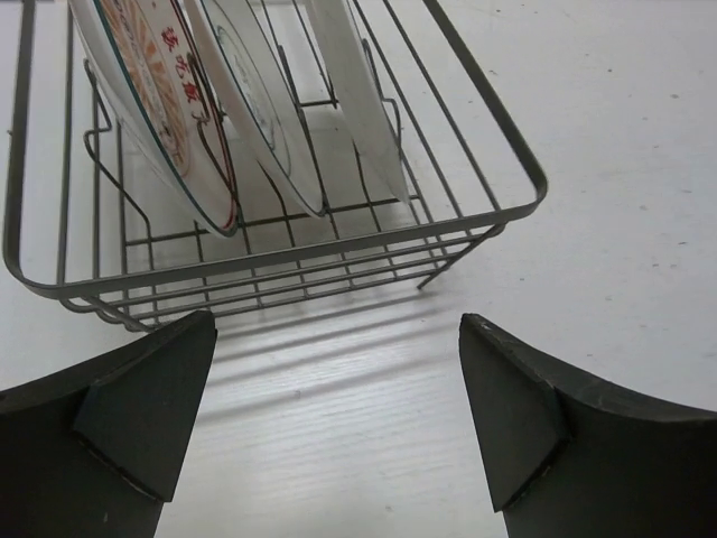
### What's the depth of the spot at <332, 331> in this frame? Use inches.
~11.5 in

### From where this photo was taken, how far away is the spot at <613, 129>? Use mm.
~428 mm

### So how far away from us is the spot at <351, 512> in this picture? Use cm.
~24.0 cm

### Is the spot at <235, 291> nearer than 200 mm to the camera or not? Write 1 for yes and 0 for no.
0

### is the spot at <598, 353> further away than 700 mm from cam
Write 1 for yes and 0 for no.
0

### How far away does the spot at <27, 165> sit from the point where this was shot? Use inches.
~12.8 in

